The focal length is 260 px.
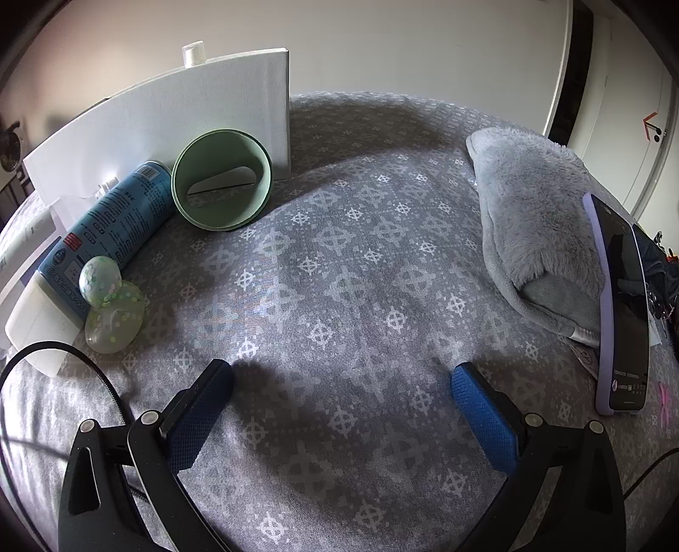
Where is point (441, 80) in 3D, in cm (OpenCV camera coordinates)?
(24.2, -46.2, 42.5)

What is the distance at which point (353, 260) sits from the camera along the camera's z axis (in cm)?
16.2

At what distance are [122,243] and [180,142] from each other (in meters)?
0.10

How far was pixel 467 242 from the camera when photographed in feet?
0.59

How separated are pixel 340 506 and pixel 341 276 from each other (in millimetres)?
124

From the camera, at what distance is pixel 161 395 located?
105 millimetres

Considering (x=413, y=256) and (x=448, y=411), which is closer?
(x=448, y=411)

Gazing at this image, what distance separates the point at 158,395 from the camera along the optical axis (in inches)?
4.13

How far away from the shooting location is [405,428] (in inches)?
4.05

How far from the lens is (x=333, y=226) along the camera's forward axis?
0.592ft

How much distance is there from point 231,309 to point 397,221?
130mm

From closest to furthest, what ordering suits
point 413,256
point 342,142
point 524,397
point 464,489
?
point 464,489 < point 524,397 < point 413,256 < point 342,142

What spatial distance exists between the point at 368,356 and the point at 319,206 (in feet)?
0.40

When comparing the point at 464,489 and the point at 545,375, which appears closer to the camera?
the point at 464,489

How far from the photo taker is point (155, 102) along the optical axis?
12.9 centimetres

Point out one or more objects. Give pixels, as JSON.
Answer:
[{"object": "white door", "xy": [615, 128]}]

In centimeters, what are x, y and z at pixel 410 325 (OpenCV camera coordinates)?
(4.0, 2.3, 13.6)

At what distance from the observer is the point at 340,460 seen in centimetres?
9.4
